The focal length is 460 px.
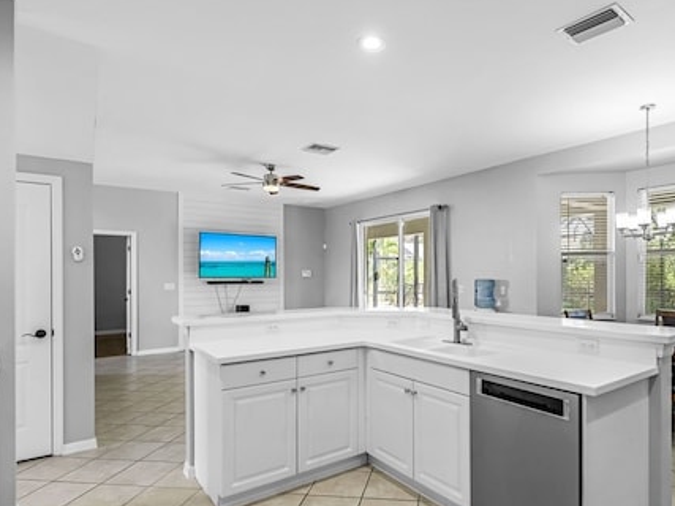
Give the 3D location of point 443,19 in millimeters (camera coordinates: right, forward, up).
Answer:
(581, 2477, 1247)

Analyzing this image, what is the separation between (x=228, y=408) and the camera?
2668 mm

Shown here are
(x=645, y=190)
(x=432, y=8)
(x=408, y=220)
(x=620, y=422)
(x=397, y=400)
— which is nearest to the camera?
(x=620, y=422)

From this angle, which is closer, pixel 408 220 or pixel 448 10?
pixel 448 10

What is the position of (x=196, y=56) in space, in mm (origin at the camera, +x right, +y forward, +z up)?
(-846, 3067, 1214)

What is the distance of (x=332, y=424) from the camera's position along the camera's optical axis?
3027 mm

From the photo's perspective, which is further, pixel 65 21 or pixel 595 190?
pixel 595 190

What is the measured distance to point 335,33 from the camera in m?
2.70

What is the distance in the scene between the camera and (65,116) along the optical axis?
134 inches

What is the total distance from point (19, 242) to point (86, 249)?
0.40 metres

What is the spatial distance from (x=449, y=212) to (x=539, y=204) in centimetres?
149

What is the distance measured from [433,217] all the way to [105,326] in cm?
792

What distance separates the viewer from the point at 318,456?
297cm

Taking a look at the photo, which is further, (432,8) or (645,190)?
(645,190)

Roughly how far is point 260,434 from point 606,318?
4392 millimetres

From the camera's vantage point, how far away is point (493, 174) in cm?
579

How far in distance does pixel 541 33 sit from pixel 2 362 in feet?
10.9

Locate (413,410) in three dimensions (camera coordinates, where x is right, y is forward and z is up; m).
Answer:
(0.47, 2.71, -0.96)

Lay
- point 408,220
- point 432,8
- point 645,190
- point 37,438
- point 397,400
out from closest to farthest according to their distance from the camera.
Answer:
point 432,8
point 397,400
point 37,438
point 645,190
point 408,220

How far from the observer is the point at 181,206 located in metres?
8.27

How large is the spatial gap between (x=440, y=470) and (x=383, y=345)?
2.72 feet

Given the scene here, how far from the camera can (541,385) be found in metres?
1.93

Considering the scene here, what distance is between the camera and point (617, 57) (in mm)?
2777
